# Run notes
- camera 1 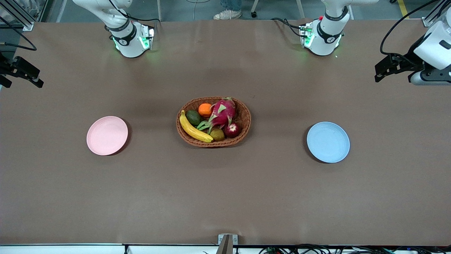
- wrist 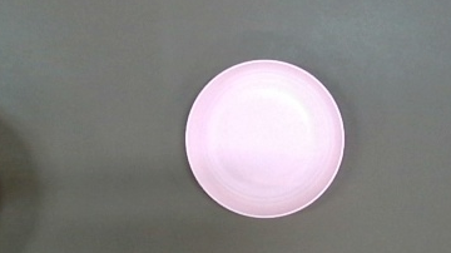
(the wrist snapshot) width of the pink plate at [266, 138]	20 cm
